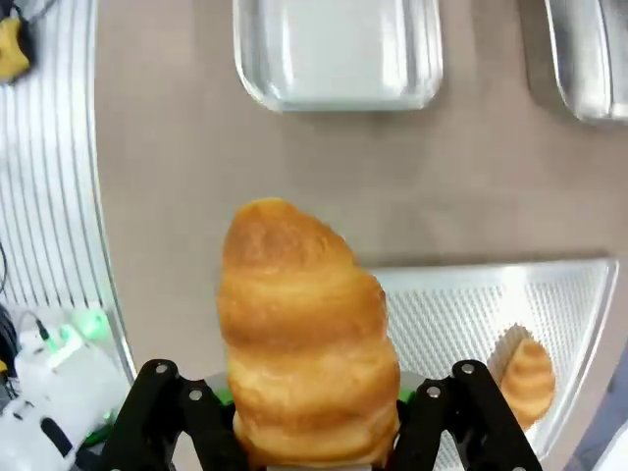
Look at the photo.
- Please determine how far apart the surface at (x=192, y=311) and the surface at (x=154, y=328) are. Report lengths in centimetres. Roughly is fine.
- I'd say 5 centimetres.
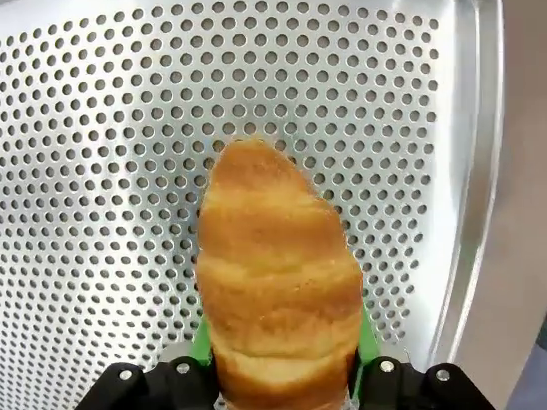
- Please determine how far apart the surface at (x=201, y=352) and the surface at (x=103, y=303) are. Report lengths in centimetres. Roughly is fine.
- I'd say 8 centimetres.
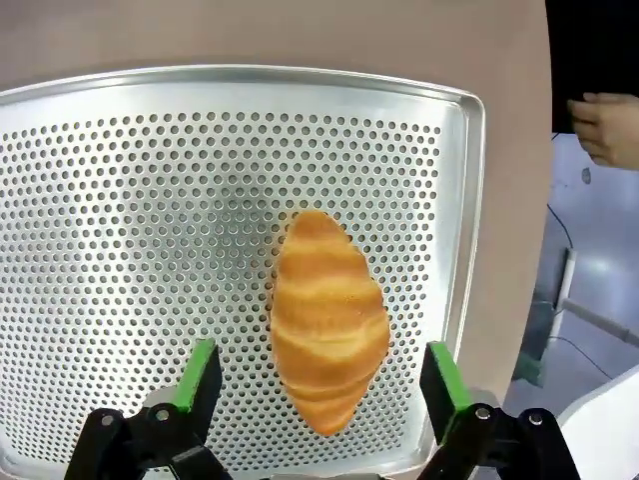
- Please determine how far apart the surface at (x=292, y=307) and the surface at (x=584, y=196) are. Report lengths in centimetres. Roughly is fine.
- I'd say 180 centimetres.
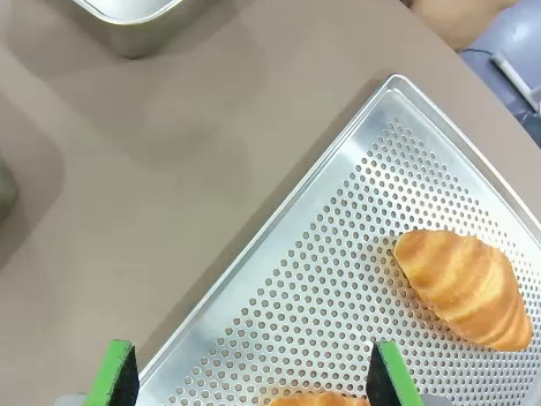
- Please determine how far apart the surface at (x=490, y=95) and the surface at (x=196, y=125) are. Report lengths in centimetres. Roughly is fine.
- I'd say 27 centimetres.
